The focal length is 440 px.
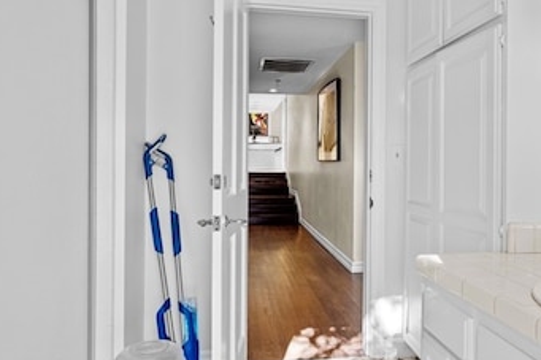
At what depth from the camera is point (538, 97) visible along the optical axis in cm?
151

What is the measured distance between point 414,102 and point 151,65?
55.6 inches

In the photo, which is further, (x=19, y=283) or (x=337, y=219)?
(x=337, y=219)

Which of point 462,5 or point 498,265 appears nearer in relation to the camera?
point 498,265

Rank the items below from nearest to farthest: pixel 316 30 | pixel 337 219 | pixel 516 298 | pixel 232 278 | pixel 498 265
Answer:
pixel 516 298, pixel 498 265, pixel 232 278, pixel 316 30, pixel 337 219

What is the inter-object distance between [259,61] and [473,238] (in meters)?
3.75

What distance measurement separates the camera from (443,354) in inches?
50.8

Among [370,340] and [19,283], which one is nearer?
[19,283]

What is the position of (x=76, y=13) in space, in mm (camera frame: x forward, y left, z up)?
(1861, 769, 669)

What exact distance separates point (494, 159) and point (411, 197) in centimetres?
82

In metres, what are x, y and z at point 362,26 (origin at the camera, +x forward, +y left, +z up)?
(3.76, -0.80, 1.32)

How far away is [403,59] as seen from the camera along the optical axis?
249 cm

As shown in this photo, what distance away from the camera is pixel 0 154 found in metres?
1.30

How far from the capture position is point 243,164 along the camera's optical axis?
7.06ft

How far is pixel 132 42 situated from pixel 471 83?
1.54 meters

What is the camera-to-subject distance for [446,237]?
195cm

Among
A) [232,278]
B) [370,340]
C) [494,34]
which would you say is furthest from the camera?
[370,340]

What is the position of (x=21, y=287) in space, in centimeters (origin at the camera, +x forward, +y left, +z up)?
(140, 74, -33)

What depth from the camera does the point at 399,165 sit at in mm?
2517

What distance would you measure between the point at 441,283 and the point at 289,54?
391 centimetres

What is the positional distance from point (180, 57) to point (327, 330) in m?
1.91

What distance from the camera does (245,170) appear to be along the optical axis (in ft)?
7.29

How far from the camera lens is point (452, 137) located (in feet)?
6.20
